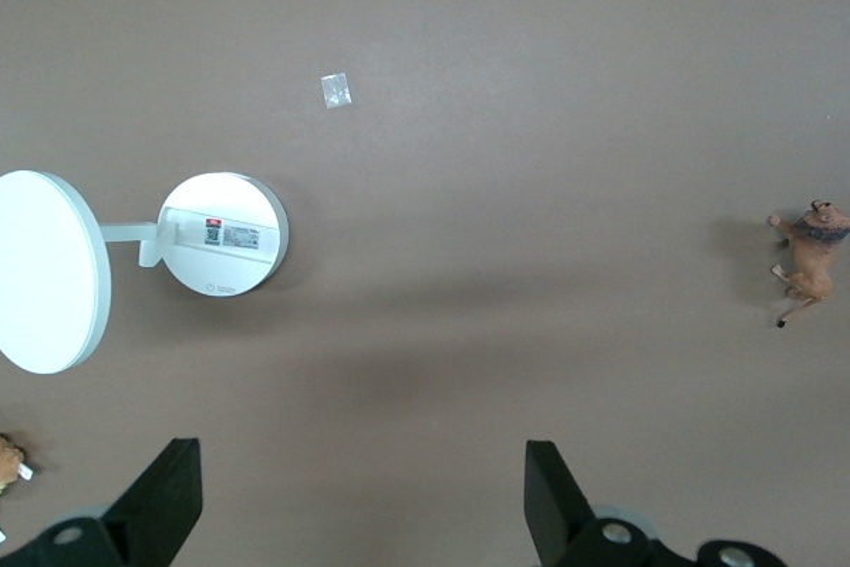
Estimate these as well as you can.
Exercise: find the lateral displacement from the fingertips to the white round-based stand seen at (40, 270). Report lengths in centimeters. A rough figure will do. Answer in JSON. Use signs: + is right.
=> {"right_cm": -19}
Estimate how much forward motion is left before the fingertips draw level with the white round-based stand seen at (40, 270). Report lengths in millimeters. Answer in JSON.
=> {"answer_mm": 147}
